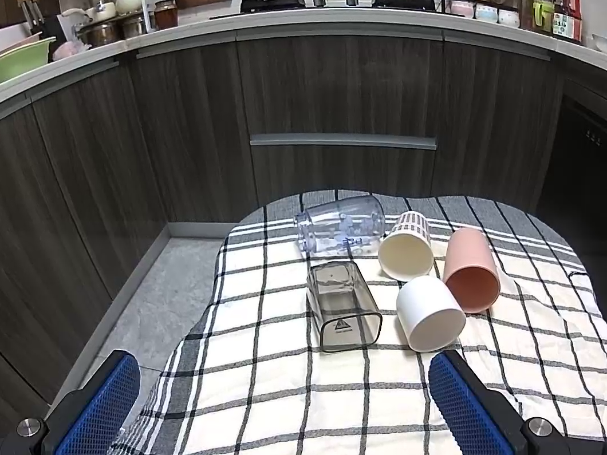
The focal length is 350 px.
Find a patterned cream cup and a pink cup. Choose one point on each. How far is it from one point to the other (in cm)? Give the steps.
Patterned cream cup: at (407, 245), depth: about 42.4 cm
Pink cup: at (470, 270), depth: about 38.3 cm
Offset across the image: about 7.7 cm
Depth offset = 42.4 - 38.3 = 4.1 cm
Distance = sqrt(offset across the image^2 + depth offset^2) = sqrt(7.7^2 + 4.1^2) = 8.7 cm
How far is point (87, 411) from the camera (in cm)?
7.3
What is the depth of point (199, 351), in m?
0.39
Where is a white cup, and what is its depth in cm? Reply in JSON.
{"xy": [430, 315], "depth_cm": 32.4}
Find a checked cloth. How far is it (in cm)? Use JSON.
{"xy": [345, 437], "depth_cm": 29.1}
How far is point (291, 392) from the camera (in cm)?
33.7
